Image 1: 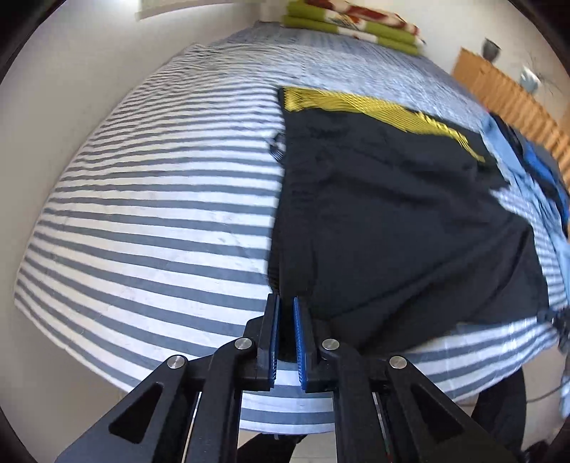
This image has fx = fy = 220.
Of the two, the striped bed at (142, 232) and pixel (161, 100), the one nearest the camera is the striped bed at (142, 232).
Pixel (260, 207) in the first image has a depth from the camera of 20.4 cm.
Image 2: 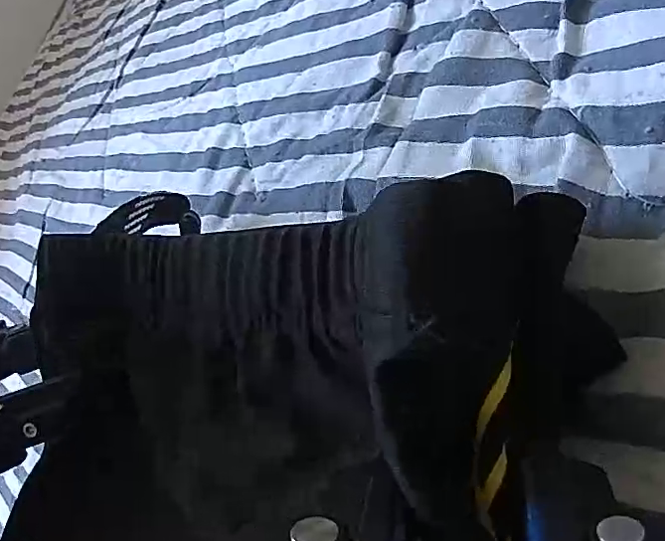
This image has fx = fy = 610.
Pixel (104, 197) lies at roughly 31.0 cm from the camera.
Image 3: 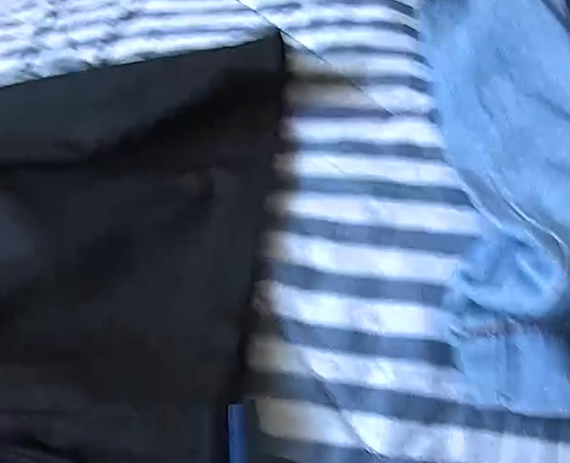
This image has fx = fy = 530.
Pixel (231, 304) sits 18.8 cm from the camera.
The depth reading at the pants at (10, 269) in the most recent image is 20.7 cm.
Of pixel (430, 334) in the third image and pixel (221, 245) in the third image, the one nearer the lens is pixel (430, 334) in the third image.
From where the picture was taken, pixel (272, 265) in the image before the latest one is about 16.7 cm away.
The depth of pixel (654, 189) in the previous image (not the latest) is 11.3 cm.
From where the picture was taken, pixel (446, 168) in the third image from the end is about 22.9 cm away.
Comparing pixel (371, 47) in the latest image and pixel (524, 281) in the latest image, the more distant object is pixel (371, 47) in the latest image.
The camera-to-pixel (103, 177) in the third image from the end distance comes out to 22.2 cm.
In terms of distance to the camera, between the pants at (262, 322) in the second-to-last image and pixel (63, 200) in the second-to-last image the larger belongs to pixel (63, 200) in the second-to-last image.
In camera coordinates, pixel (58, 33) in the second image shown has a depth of 65.2 cm.
